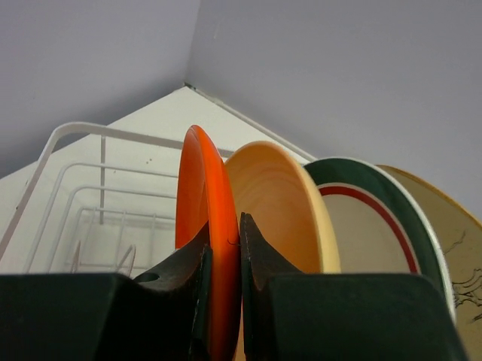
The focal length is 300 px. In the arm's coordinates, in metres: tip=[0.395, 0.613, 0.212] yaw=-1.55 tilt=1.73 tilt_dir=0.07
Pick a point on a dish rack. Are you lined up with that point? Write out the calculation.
Dish rack: pixel (94, 210)
Going straight down, the gripper lands at: (176, 350)
Error right in the image ≈ -0.112 m
Error up in the image ≈ 0.120 m
Image right, in the arm's axes = (cos(yaw), sin(yaw)) = (cos(-1.55), sin(-1.55)) = (0.021, -1.000)
Image up, in the arm's axes = (-sin(yaw), cos(yaw)) = (1.000, 0.021)
Move = error right * image right + error up * image up = -0.112 * (0.021, -1.000) + 0.120 * (1.000, 0.021) = (0.118, 0.115) m
New position = tip + move = (0.395, 0.613) + (0.118, 0.115) = (0.513, 0.728) m
Length of the move = sqrt(0.118^2 + 0.115^2) = 0.165 m
Lined up (within 0.02 m)? 0.165 >= 0.02, so no
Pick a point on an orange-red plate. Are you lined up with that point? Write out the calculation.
Orange-red plate: pixel (205, 161)
Going straight down, the gripper lands at: (176, 350)
Error right in the image ≈ -0.021 m (as if seen from straight overhead; perspective puts the point's pixel right of the landing spot)
Error up in the image ≈ 0.000 m
Image right, in the arm's axes = (cos(yaw), sin(yaw)) = (cos(-1.55), sin(-1.55)) = (0.021, -1.000)
Image up, in the arm's axes = (-sin(yaw), cos(yaw)) = (1.000, 0.021)
Move = error right * image right + error up * image up = -0.021 * (0.021, -1.000) + 0.000 * (1.000, 0.021) = (0.000, 0.021) m
New position = tip + move = (0.395, 0.613) + (0.000, 0.021) = (0.395, 0.634) m
Length of the move = sqrt(0.000^2 + 0.021^2) = 0.021 m
Lined up (within 0.02 m)? 0.021 >= 0.02, so no
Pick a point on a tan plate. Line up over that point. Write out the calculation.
Tan plate: pixel (457, 229)
Going straight down, the gripper lands at: (176, 350)
Error right in the image ≈ 0.135 m
Error up in the image ≈ 0.014 m
Image right, in the arm's axes = (cos(yaw), sin(yaw)) = (cos(-1.55), sin(-1.55)) = (0.021, -1.000)
Image up, in the arm's axes = (-sin(yaw), cos(yaw)) = (1.000, 0.021)
Move = error right * image right + error up * image up = 0.135 * (0.021, -1.000) + 0.014 * (1.000, 0.021) = (0.017, -0.135) m
New position = tip + move = (0.395, 0.613) + (0.017, -0.135) = (0.412, 0.478) m
Length of the move = sqrt(0.017^2 + (-0.135)^2) = 0.136 m
Lined up before the move (within 0.02 m)? 0.136 >= 0.02, so no
